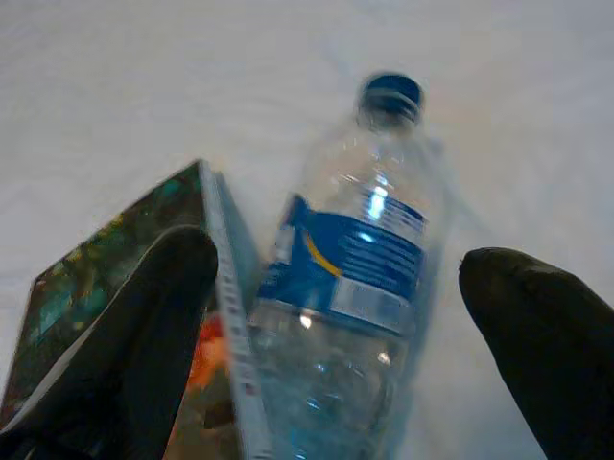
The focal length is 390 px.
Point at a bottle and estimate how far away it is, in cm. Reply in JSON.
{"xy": [333, 315], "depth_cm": 14.9}
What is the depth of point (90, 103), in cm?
35.9
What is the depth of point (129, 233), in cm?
22.2
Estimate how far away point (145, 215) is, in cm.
22.5
